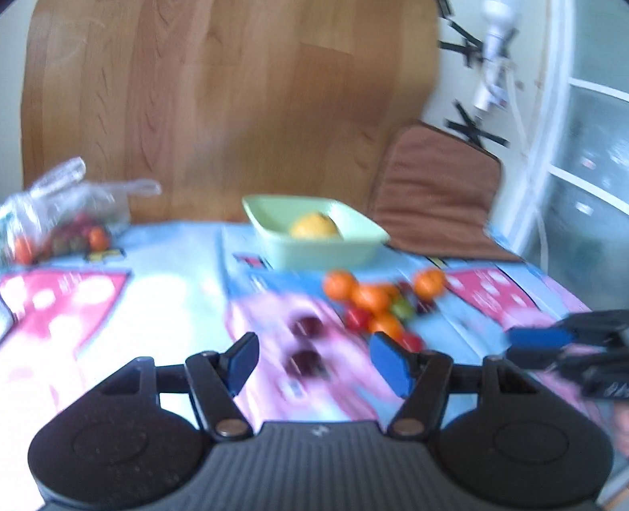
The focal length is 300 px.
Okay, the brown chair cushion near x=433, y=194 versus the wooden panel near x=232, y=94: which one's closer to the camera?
The wooden panel
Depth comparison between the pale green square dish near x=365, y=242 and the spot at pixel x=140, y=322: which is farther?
The pale green square dish near x=365, y=242
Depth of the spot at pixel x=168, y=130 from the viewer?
400 mm
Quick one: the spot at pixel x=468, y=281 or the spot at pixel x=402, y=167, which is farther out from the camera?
The spot at pixel x=402, y=167
